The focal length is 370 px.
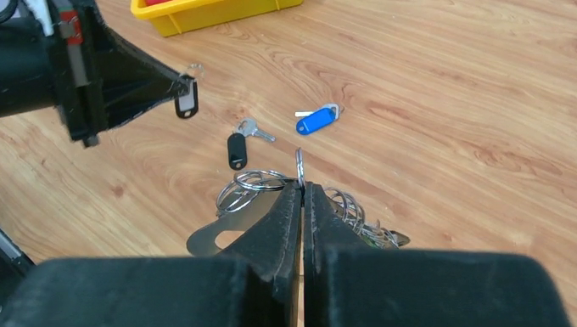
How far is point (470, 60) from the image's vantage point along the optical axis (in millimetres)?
427

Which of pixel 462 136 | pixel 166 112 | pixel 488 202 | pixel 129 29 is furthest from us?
pixel 129 29

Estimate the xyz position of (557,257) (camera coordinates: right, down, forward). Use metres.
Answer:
(0.244, 0.085, 0.322)

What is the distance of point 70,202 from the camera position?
17.80 inches

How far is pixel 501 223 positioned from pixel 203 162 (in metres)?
0.327

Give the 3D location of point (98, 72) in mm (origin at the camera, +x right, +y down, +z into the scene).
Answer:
(-120, -57, 231)

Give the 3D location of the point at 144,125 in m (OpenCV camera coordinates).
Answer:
(-0.188, -0.050, 0.481)

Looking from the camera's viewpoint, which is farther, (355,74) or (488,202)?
(355,74)

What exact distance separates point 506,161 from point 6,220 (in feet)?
1.918

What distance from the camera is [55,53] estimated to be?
20.5 cm

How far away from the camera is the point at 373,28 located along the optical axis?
0.476m

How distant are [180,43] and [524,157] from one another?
470mm

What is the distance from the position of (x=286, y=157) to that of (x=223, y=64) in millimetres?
176

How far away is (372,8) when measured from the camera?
49.2 centimetres

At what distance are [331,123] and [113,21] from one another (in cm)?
41.3

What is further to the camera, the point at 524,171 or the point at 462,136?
the point at 462,136

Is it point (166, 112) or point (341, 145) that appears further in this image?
point (166, 112)

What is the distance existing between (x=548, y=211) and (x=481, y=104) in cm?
13.1

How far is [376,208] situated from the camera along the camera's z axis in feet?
1.230

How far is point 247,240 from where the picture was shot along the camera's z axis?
0.284 ft

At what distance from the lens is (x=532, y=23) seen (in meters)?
0.432

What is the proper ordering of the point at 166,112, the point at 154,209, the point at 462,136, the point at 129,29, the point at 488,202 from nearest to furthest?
the point at 488,202, the point at 462,136, the point at 154,209, the point at 166,112, the point at 129,29

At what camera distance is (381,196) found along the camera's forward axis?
37.9 centimetres
